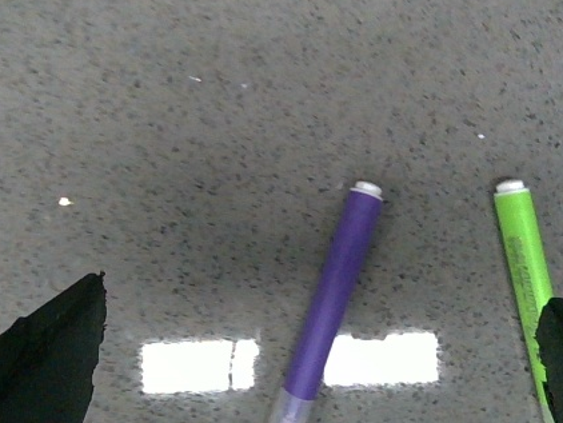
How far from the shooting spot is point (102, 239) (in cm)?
24.4

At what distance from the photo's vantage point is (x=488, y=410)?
239 millimetres

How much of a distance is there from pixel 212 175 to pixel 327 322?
84 millimetres

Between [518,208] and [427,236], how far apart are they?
4.2cm

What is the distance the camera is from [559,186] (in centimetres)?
25.0

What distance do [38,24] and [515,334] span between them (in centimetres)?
26.8

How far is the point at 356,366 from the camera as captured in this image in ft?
0.79

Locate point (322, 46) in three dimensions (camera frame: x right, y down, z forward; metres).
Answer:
(0.020, -0.080, 0.254)

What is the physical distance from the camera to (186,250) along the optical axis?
9.61 inches

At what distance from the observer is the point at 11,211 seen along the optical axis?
244 mm

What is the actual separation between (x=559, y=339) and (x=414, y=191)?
156 mm

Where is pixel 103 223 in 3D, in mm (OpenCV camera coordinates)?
(-82, 5, 245)

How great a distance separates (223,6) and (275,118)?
0.06 m

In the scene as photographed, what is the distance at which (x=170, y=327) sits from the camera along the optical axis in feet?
0.79

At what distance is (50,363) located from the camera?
0.08 meters

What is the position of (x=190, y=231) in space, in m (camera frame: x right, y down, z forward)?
(-0.042, 0.009, 0.245)

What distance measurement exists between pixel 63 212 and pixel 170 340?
0.08 m

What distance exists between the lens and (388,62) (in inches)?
9.98
